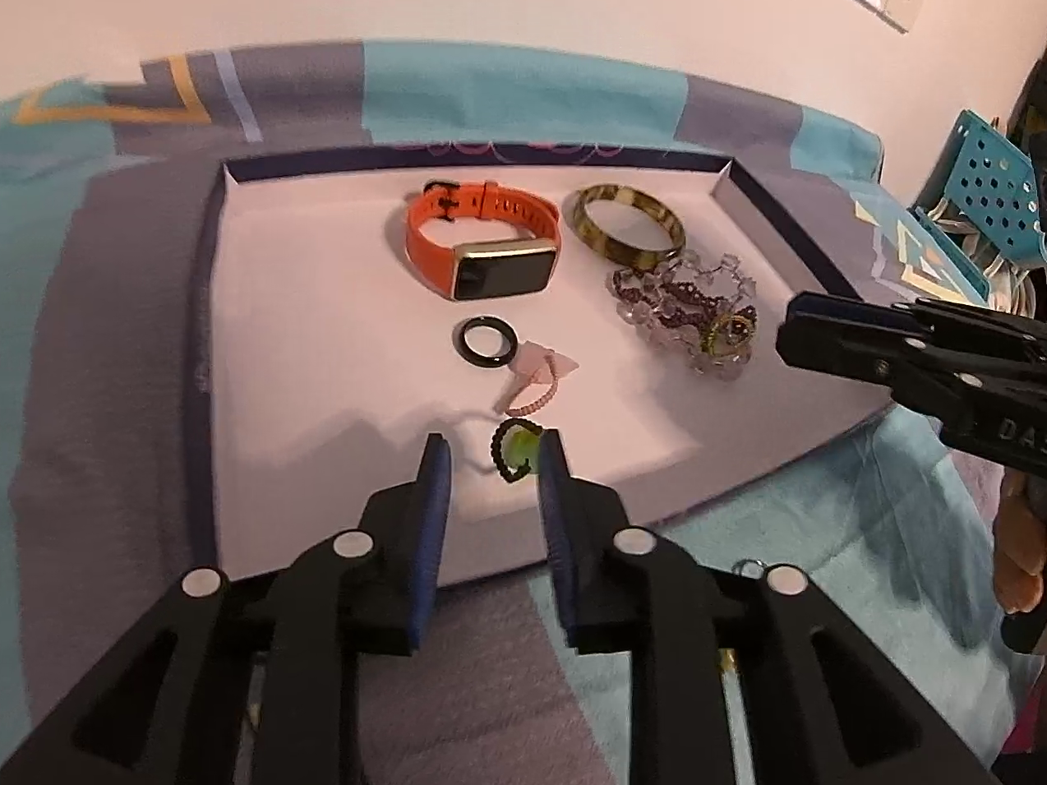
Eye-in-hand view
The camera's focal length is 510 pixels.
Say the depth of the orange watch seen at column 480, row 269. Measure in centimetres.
19.2 centimetres
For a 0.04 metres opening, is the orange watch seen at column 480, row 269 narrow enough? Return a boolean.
false
